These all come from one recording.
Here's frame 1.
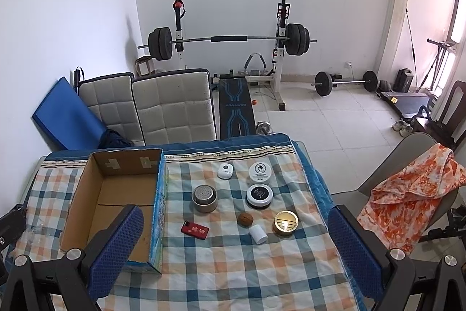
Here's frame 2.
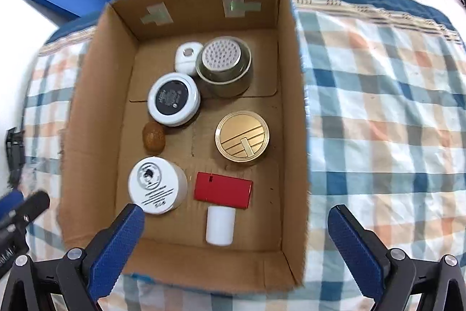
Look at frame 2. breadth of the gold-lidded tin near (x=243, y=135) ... 0.064 metres.
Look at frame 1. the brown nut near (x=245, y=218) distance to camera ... 0.554 metres.
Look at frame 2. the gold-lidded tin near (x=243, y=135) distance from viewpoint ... 0.256 metres.
